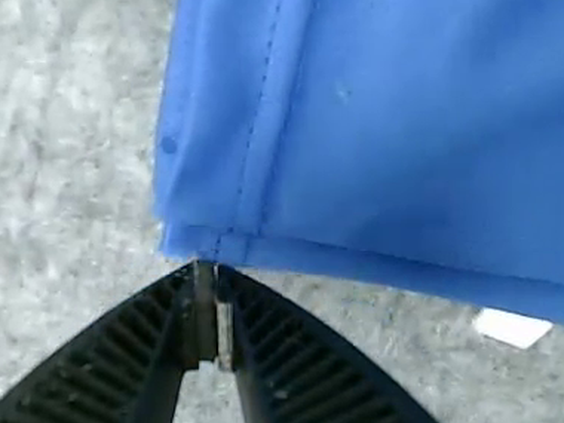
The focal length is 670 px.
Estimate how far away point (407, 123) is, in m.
0.117
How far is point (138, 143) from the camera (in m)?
0.131
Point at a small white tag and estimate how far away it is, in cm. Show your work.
Position in the image: (514, 328)
Edges: (473, 321), (541, 336)
Size in the image = √((541 − 473)² + (336 − 321)²) = 70 px
True size ≈ 1.6 cm
Distance from the camera = focal length × true size ÷ size in the image = 670 × 1.6 ÷ 70 = 15.3 cm
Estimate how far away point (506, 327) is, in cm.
14.7
